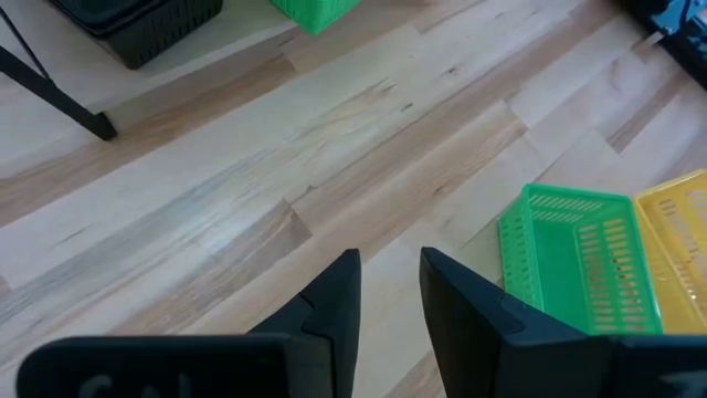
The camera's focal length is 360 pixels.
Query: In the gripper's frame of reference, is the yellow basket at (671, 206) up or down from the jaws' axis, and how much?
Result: 3.1 inches down
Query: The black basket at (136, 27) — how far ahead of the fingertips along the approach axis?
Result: about 5.7 inches
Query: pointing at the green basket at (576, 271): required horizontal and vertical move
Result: 8.0 inches right; 4.9 inches down
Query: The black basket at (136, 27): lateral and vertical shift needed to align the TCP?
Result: 5.8 inches left; 3.3 inches up
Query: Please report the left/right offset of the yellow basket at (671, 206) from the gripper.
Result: 13.0 inches right
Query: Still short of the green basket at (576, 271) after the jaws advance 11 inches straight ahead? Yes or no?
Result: no
